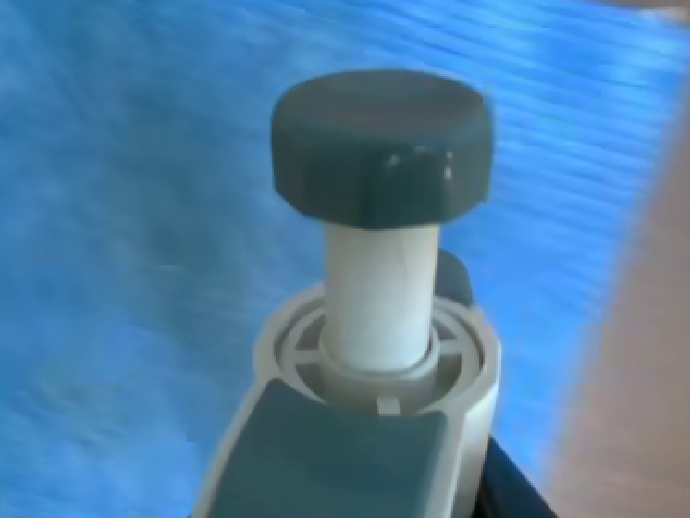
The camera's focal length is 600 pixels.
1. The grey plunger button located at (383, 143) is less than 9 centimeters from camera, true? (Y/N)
Y
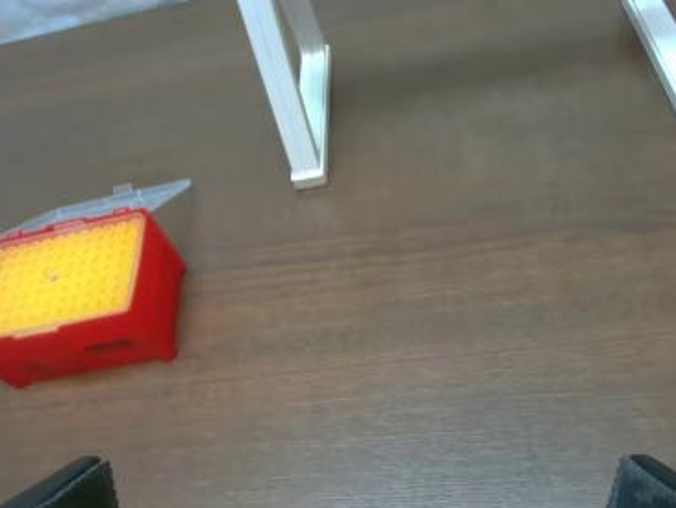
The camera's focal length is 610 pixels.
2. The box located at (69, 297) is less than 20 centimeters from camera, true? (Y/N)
N
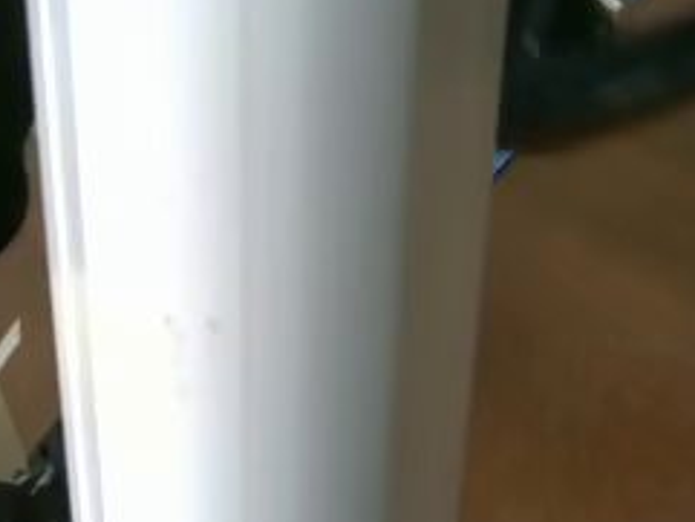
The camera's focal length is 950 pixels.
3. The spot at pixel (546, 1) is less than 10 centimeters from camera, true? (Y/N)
N
